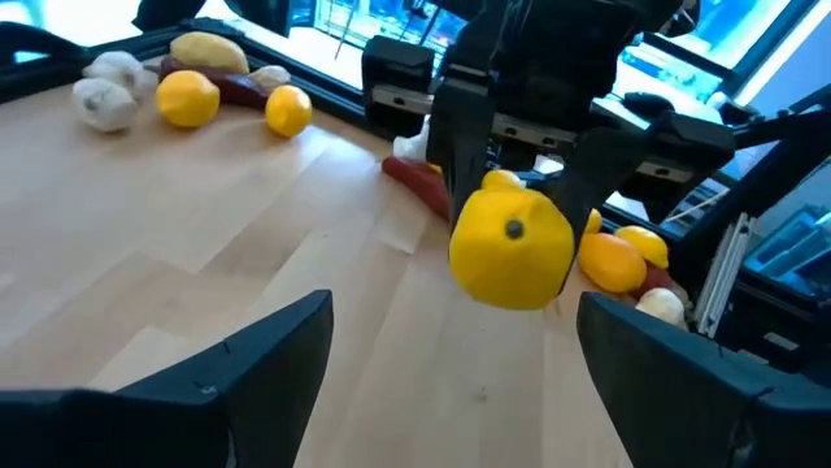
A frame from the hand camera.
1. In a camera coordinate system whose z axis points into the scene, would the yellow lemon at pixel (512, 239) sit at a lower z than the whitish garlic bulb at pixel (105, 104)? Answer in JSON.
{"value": "yes"}
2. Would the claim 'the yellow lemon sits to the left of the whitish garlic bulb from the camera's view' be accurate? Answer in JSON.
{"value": "no"}
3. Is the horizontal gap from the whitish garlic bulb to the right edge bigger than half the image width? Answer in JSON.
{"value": "yes"}
